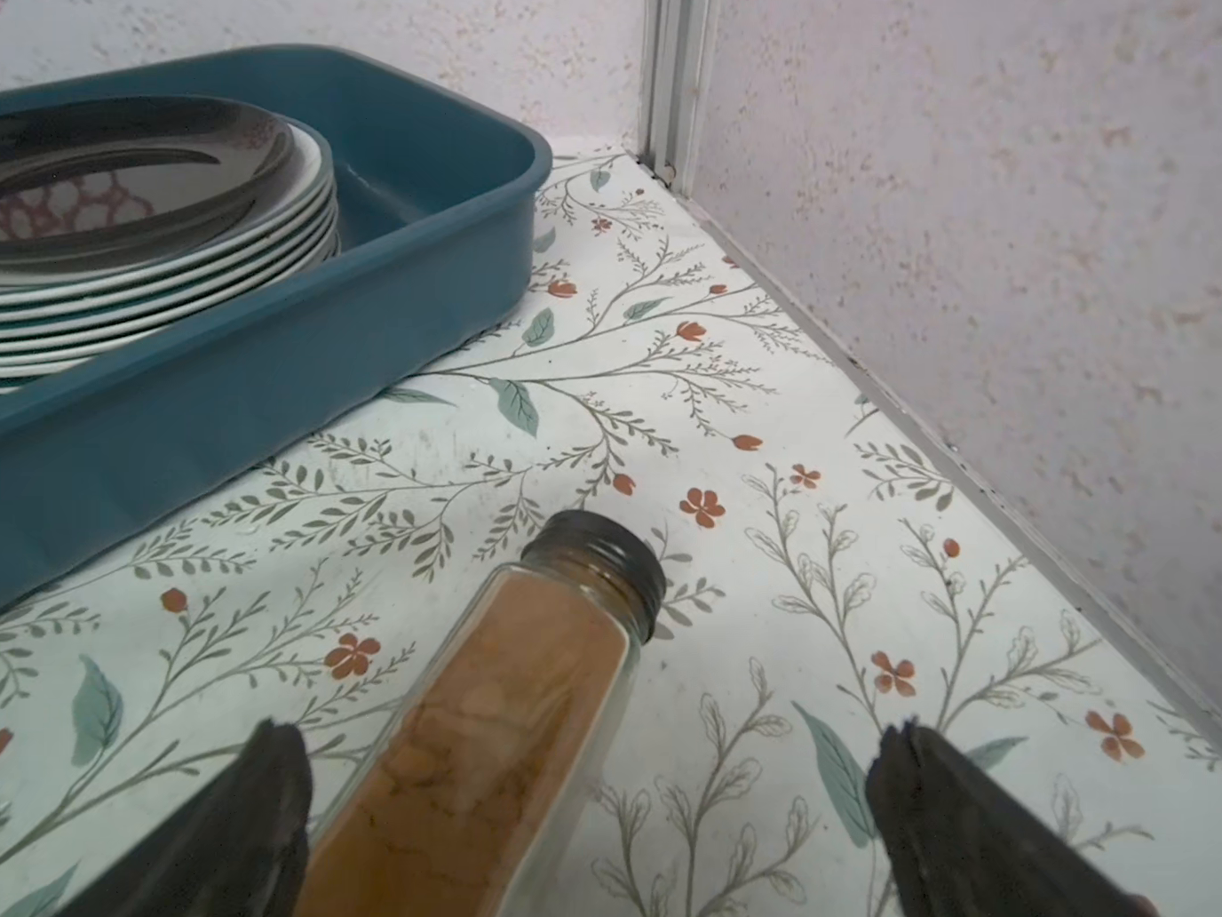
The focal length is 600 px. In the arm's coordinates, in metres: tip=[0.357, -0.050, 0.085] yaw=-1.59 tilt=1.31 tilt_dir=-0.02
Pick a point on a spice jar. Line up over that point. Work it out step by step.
Spice jar: pixel (448, 823)
Going straight down, the gripper lands at: (595, 890)
Gap right in the image ≈ -0.029 m
Gap up in the image ≈ 0.001 m
Image right, in the arm's axes = (cos(yaw), sin(yaw)) = (cos(-1.59), sin(-1.59)) = (-0.019, -1.000)
Image up, in the arm's axes = (-sin(yaw), cos(yaw)) = (1.000, -0.019)
Move = gap right * image right + gap up * image up = -0.029 * (-0.019, -1.000) + 0.001 * (1.000, -0.019) = (0.002, 0.029) m
Goal = tip + move = (0.357, -0.050) + (0.002, 0.029) = (0.359, -0.021) m
Distance to move = sqrt(0.002^2 + 0.029^2) = 0.029 m
Lined up before moving (within 0.02 m)? 0.029 >= 0.02, so no
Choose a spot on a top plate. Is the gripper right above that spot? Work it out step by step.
Top plate: pixel (99, 175)
Going straight down, the gripper lands at: (595, 890)
Gap right in the image ≈ -0.218 m
Gap up in the image ≈ 0.226 m
Image right, in the arm's axes = (cos(yaw), sin(yaw)) = (cos(-1.59), sin(-1.59)) = (-0.019, -1.000)
Image up, in the arm's axes = (-sin(yaw), cos(yaw)) = (1.000, -0.019)
Move = gap right * image right + gap up * image up = -0.218 * (-0.019, -1.000) + 0.226 * (1.000, -0.019) = (0.230, 0.214) m
Goal = tip + move = (0.357, -0.050) + (0.230, 0.214) = (0.587, 0.164) m
Distance to move = sqrt(0.230^2 + 0.214^2) = 0.314 m
Lined up (within 0.02 m)? 0.314 >= 0.02, so no
